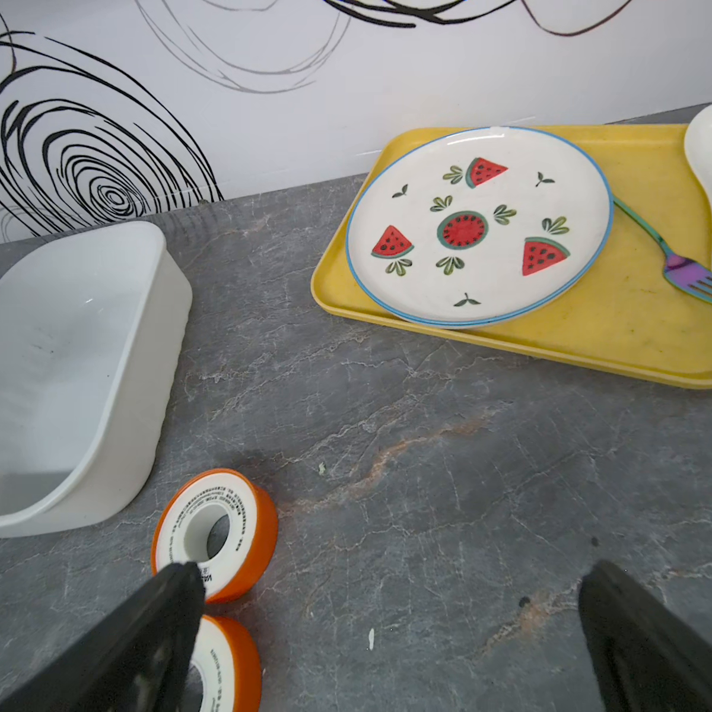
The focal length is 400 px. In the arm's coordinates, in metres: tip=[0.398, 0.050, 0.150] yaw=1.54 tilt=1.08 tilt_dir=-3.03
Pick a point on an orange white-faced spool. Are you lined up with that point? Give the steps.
Orange white-faced spool: at (218, 495)
Where the gripper would land, going straight down: (463, 618)
Offset right in the image ≈ -0.144 m
Offset up in the image ≈ 0.062 m
Image right, in the arm's axes = (cos(yaw), sin(yaw)) = (cos(1.54), sin(1.54)) = (0.031, 1.000)
Image up, in the arm's axes = (-sin(yaw), cos(yaw)) = (-1.000, 0.031)
Move = offset right · image right + offset up · image up = -0.144 · (0.031, 1.000) + 0.062 · (-1.000, 0.031) = (-0.066, -0.142) m
Target = tip + move = (0.398, 0.050) + (-0.066, -0.142) = (0.332, -0.092) m
Distance to move = √((-0.066)² + (-0.142)²) = 0.157 m
Lined up (within 0.02 m)? 0.157 ≥ 0.02, so no
